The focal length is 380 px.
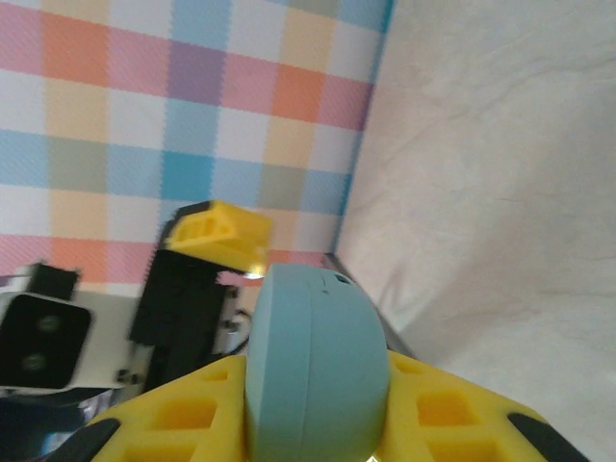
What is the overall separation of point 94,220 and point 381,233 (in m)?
0.492

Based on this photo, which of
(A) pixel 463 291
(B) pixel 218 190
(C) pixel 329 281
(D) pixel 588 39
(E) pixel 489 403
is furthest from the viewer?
(B) pixel 218 190

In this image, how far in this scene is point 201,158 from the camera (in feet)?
2.190

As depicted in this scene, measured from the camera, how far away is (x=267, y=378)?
65 millimetres

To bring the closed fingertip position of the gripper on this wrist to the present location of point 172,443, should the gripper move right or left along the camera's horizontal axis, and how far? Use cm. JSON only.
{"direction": "left", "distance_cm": 2.2}

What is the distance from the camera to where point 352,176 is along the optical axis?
2.507 ft

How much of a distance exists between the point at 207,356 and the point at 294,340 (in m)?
0.170

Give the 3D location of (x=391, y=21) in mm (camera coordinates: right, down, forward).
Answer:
(142, -342, 609)

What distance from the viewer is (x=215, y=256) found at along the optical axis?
199 mm

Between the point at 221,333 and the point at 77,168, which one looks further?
the point at 77,168

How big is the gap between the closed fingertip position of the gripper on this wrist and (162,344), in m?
0.148

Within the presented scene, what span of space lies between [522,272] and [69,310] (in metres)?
0.359

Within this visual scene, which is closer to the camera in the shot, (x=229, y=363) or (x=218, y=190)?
(x=229, y=363)

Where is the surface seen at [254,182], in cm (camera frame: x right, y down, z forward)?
(-9.2, -9.4, 71.0)

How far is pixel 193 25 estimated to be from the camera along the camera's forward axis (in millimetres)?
587

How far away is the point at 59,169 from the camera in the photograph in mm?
612

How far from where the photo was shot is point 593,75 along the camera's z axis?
0.300m

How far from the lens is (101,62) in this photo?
572 millimetres

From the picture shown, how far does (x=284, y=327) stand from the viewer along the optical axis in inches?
2.78

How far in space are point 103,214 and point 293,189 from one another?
34.3 cm

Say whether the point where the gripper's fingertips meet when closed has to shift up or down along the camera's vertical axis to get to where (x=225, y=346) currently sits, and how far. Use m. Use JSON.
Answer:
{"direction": "down", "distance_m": 0.034}

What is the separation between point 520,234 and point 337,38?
18.78 inches

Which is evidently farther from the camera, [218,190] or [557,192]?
[218,190]

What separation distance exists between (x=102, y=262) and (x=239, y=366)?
0.701 metres

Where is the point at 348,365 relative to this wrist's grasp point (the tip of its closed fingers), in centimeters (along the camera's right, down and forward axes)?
(0.7, -1.0, -2.3)

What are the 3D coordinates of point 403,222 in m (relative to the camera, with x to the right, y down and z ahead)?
(0.142, -0.014, 0.537)

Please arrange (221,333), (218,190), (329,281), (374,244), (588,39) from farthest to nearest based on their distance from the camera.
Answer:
(218,190) → (374,244) → (588,39) → (221,333) → (329,281)
